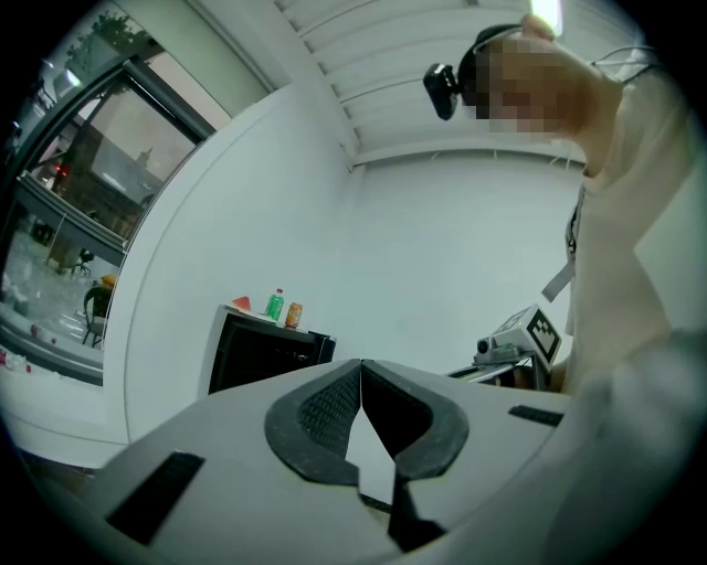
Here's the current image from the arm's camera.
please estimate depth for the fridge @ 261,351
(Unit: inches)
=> 20 in
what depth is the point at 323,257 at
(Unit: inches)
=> 48 in
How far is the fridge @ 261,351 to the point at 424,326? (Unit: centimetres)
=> 77 cm
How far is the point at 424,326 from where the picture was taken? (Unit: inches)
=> 33 in
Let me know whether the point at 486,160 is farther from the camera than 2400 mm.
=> no
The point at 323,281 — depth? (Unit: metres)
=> 1.18 m
